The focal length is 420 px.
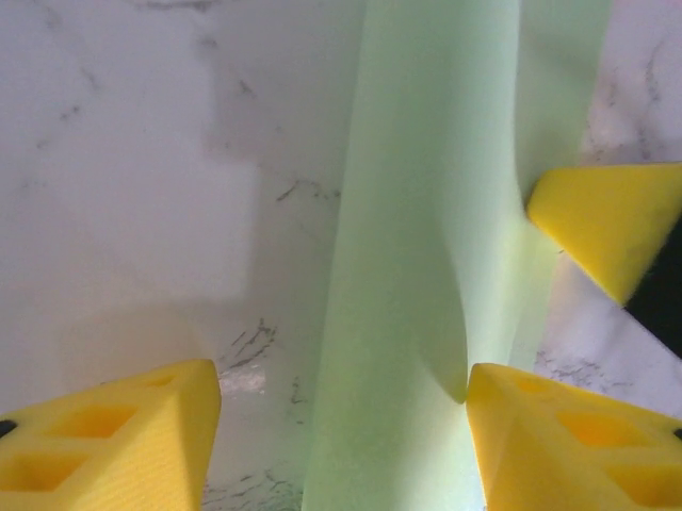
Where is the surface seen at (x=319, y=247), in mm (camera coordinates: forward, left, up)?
(99, 5, 1)

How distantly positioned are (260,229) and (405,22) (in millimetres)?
56

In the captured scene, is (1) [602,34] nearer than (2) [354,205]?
No

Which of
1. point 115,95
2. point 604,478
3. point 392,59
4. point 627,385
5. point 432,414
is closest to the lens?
point 604,478

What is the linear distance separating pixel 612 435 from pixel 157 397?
0.250 feet

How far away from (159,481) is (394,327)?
2.47 inches

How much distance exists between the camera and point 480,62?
10.2cm

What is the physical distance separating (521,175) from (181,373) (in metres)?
0.105

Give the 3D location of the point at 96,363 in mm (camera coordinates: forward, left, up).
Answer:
(84, 49, -22)

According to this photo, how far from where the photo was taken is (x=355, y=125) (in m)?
0.095

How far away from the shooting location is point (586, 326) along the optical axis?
157 millimetres

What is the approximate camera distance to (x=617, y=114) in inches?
5.26

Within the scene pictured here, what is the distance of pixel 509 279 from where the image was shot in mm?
130

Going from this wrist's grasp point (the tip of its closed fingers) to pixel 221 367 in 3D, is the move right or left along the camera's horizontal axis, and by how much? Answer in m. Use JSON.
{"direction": "left", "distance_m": 0.028}

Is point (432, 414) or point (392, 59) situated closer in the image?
point (392, 59)

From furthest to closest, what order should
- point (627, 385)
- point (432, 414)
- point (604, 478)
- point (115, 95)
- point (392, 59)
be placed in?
point (627, 385), point (432, 414), point (392, 59), point (115, 95), point (604, 478)

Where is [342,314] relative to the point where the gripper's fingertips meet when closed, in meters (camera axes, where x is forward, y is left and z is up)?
(0.011, 0.000, 0.014)

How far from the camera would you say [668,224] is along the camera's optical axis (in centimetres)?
8.9

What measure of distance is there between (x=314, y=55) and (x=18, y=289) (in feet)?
0.237

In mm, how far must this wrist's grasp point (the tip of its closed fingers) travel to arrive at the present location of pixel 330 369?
15

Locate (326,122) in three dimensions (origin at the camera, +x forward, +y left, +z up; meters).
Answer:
(0.092, 0.003, 0.029)

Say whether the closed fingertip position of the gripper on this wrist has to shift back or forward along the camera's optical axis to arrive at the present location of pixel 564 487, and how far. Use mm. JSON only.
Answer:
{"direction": "back", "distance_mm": 40}

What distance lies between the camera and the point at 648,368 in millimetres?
189

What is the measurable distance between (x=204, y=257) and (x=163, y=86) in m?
0.034

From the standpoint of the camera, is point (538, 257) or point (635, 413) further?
point (538, 257)

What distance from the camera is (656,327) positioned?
0.094 metres

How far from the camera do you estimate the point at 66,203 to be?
75 mm
